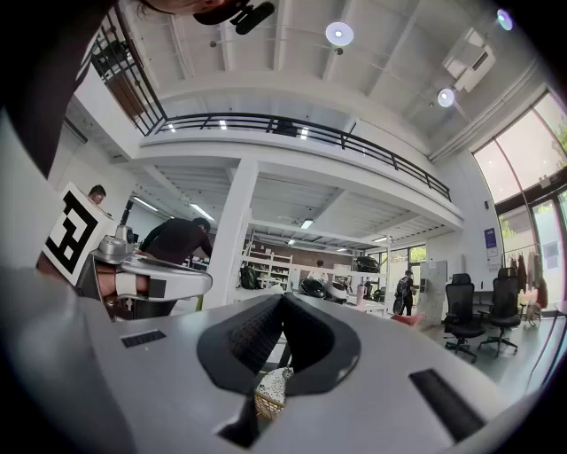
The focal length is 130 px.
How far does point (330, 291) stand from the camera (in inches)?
58.81

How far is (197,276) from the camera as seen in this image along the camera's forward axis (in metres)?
0.130

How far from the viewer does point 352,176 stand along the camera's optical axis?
1.728 meters

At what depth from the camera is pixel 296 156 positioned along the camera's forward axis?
1721 mm

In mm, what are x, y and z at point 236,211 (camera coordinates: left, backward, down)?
(514, -1388, -170)

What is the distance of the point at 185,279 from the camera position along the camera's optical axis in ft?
0.375

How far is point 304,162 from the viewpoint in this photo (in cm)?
170.5

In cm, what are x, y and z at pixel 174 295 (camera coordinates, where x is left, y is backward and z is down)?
(10.5, -9.8, 6.5)

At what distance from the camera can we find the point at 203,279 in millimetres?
137

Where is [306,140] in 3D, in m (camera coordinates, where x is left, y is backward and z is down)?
(-0.336, -1.730, -1.258)

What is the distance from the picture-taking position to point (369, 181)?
1.744 m

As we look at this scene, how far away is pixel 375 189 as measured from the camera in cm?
175.0
